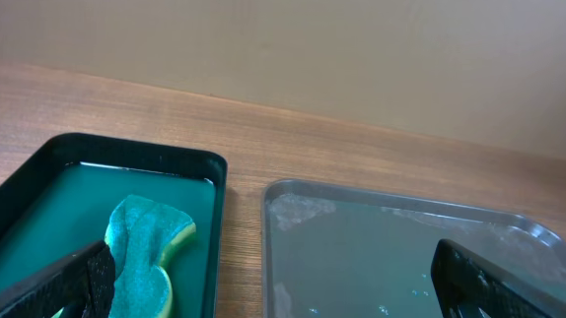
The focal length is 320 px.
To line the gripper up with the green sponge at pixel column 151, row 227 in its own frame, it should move 10 centimeters left and 11 centimeters down.
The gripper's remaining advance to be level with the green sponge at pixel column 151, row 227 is 14 centimeters.
